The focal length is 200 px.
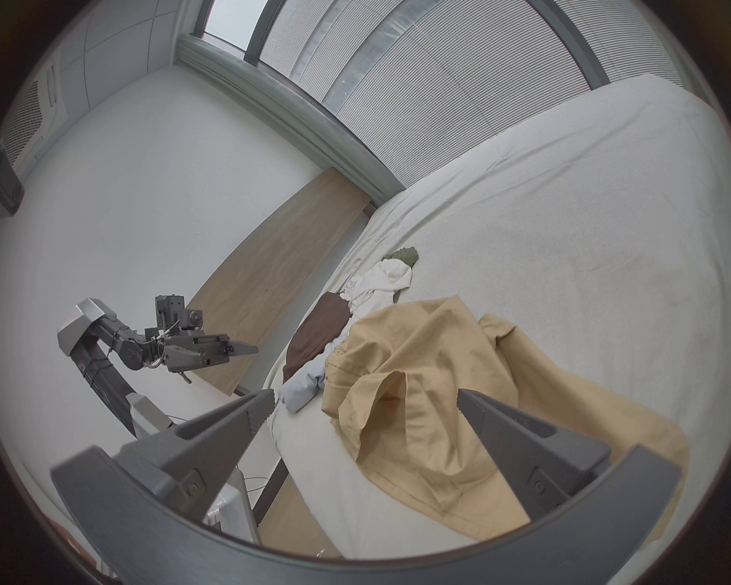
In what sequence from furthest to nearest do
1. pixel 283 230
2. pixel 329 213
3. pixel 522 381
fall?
pixel 329 213
pixel 283 230
pixel 522 381

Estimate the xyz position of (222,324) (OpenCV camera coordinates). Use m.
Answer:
(-0.645, 0.144, 0.767)

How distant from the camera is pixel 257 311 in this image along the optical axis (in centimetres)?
86.4

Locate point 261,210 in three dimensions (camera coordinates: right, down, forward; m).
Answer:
(-0.599, -0.480, 1.016)

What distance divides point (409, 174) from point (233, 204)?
3.684 feet

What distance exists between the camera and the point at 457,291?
0.333 m

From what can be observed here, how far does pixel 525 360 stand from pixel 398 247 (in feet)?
1.835

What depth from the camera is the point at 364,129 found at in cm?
108.7

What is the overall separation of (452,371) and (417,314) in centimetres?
11.8

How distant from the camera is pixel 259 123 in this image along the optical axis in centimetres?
107.4

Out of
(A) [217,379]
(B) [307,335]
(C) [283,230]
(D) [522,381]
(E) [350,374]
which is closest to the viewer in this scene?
(D) [522,381]

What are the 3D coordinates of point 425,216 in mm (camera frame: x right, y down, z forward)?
(212, -265, 648)

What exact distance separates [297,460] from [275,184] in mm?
1358

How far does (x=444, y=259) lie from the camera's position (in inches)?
16.54

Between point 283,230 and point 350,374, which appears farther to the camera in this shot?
point 283,230

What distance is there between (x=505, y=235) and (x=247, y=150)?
4.910 ft

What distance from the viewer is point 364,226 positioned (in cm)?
143.2

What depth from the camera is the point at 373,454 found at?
221mm

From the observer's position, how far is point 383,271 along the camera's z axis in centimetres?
52.1

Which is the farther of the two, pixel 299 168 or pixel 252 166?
pixel 299 168

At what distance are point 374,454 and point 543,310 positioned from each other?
28.8cm

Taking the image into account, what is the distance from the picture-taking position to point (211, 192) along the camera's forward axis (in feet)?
2.799

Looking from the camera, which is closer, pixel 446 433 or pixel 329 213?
pixel 446 433
